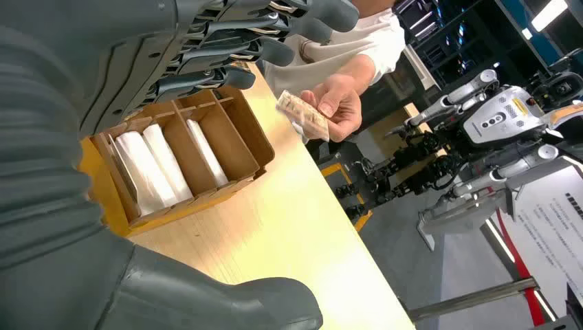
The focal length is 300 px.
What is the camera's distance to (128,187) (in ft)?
0.883

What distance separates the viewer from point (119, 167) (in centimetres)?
26.9

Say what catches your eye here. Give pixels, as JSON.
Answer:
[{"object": "ID card", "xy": [303, 113]}]
